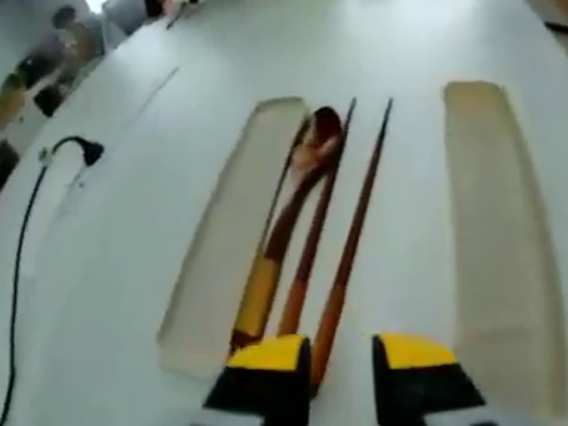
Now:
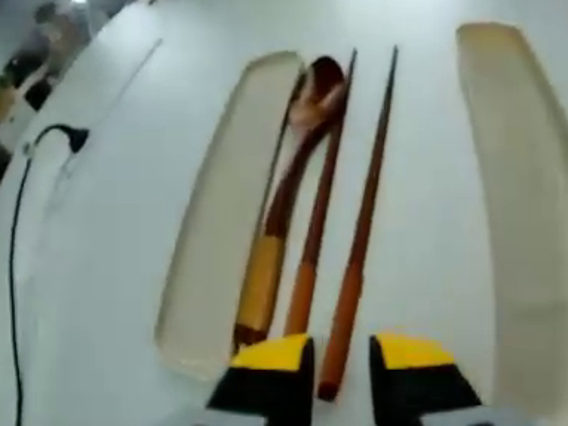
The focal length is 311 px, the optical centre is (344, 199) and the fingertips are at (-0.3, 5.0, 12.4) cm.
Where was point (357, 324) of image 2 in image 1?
[338, 336]
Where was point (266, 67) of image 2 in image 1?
[274, 110]
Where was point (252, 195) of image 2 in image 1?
[255, 223]
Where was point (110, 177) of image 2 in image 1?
[124, 193]
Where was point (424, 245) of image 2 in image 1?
[400, 273]
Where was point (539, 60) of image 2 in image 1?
[518, 119]
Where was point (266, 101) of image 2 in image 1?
[272, 142]
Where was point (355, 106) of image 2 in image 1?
[350, 151]
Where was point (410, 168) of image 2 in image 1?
[392, 208]
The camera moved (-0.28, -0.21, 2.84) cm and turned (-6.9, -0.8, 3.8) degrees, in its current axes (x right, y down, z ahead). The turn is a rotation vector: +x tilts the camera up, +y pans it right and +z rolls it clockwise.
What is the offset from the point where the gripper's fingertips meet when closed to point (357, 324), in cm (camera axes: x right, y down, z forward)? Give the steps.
Match in image 1: (338, 336)
Lens distortion: too large to triangulate
Depth by eye ≈ 12.9 cm
Right of the camera ≈ 0.6 cm
Down from the camera ≈ 5.5 cm
From the fingertips = (right, down, depth) - fingertips = (0.6, 5.5, 12.9) - (-0.3, 5.0, 12.4) = (0.9, 0.5, 0.5) cm
If I closed now, would that point be between the fingertips? yes
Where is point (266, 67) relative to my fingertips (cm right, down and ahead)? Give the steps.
Match in image 1: (274, 110)
Lens distortion: too large to triangulate
Depth by eye ≈ 23.9 cm
Right of the camera ≈ -6.6 cm
Down from the camera ≈ -11.1 cm
From the fingertips = (right, down, depth) - fingertips = (-6.6, -11.1, 23.9) - (-0.3, 5.0, 12.4) = (-6.3, -16.1, 11.5) cm
If I closed now, would that point be between the fingertips? no
